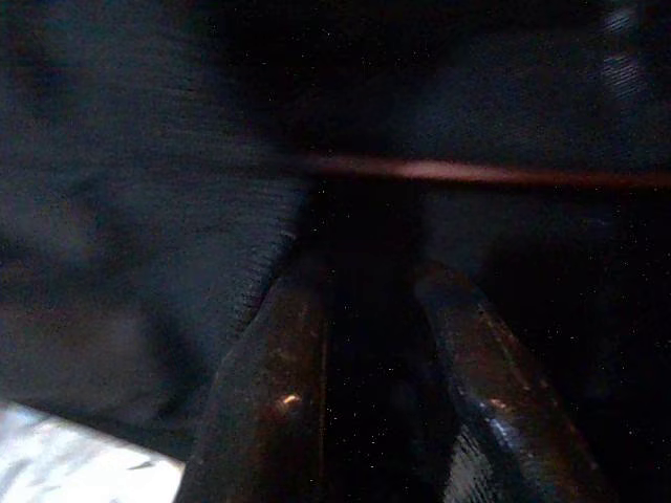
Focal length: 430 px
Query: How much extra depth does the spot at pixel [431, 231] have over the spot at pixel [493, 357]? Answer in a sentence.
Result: Relative to the spot at pixel [493, 357], the spot at pixel [431, 231] is further back by 3.7 centimeters.
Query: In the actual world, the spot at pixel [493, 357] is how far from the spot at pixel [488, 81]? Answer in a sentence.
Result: Going straight from the spot at pixel [493, 357] to the spot at pixel [488, 81] covers 5.7 centimeters.
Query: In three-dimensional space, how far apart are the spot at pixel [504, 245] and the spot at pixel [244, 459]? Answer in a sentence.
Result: The direct distance between the spot at pixel [504, 245] and the spot at pixel [244, 459] works out to 7.6 centimeters.
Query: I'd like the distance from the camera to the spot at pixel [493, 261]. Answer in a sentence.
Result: The distance from the camera to the spot at pixel [493, 261] is 10.2 centimeters.
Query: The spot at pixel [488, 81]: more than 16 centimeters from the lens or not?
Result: nope
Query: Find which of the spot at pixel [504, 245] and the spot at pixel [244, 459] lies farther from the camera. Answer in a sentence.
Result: Of the pair the spot at pixel [504, 245] and the spot at pixel [244, 459], the one farther out is the spot at pixel [504, 245].
